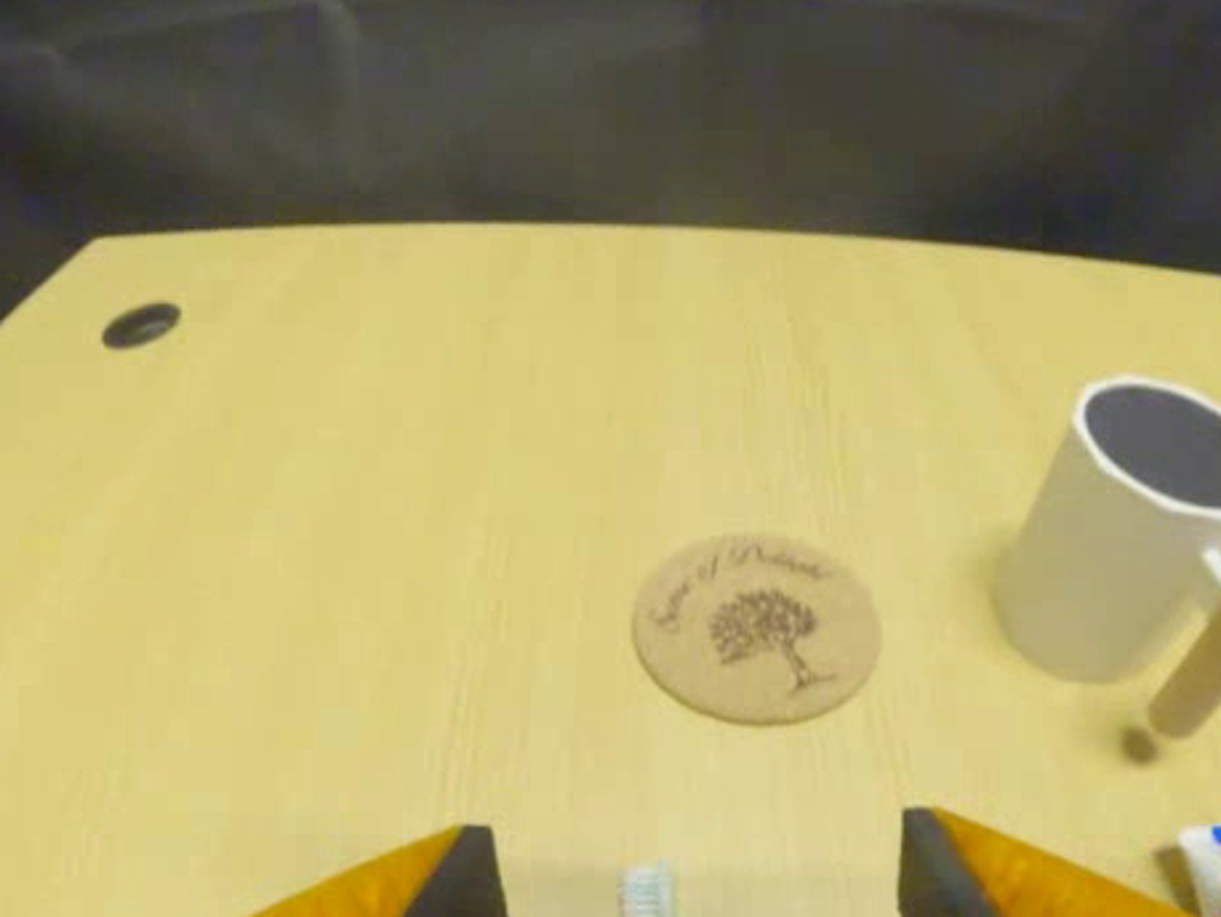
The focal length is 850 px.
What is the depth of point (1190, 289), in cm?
60.7
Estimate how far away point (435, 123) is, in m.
0.72
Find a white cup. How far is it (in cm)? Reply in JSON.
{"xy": [1121, 566], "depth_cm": 26.6}
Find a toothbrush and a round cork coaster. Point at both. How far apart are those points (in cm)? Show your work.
Toothbrush: at (649, 891), depth ≈ 22.2 cm
Round cork coaster: at (755, 619), depth ≈ 31.4 cm
Difference in the image plane ≈ 8.5 cm
Depth difference = 31.4 - 22.2 = 9.2 cm
Straight-line distance = √(difference in the image plane² + depth difference²) = √(8.5² + 9.2²) = 12.5 cm
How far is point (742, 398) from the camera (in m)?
0.44
